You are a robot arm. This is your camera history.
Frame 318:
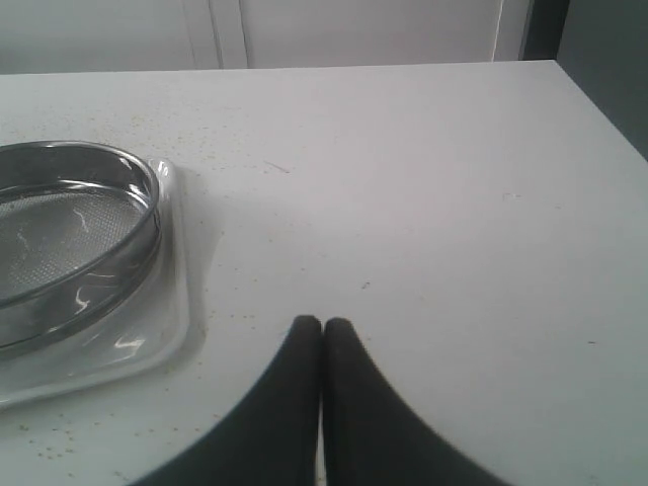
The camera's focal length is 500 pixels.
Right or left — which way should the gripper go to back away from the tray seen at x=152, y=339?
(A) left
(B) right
B

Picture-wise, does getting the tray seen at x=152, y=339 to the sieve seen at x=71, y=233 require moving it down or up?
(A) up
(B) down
A

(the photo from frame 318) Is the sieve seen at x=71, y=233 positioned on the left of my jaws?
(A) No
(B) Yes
B

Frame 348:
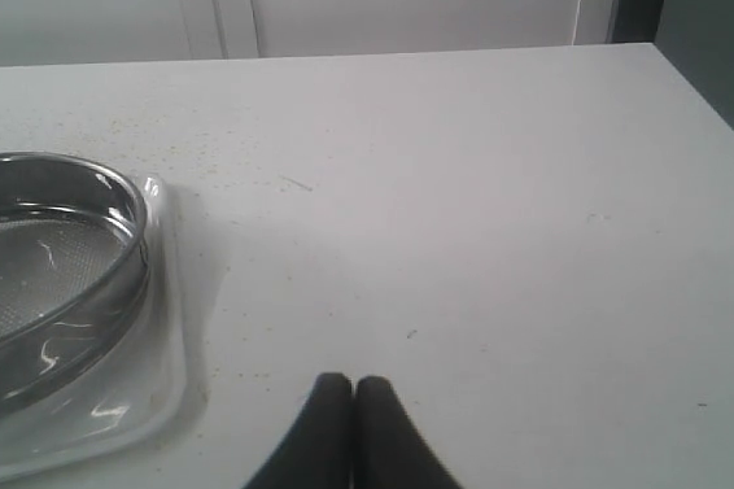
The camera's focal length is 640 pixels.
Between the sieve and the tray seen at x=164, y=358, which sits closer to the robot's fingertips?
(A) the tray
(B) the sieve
A

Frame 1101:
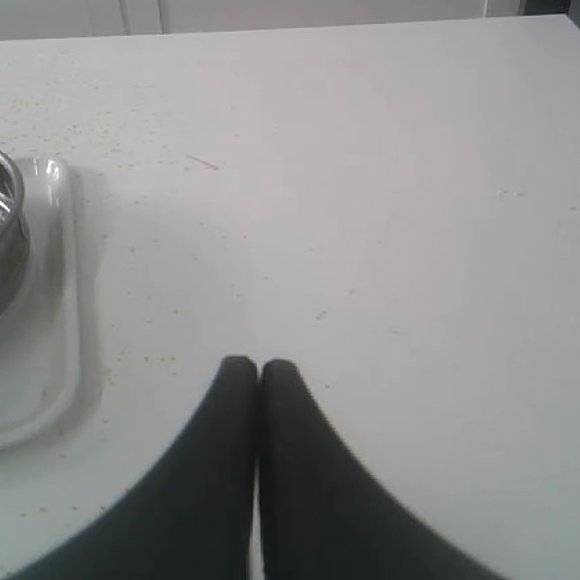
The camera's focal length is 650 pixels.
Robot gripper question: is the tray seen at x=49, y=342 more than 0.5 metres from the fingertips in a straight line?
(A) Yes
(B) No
B

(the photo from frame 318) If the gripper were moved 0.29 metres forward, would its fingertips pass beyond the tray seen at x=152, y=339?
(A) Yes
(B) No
A

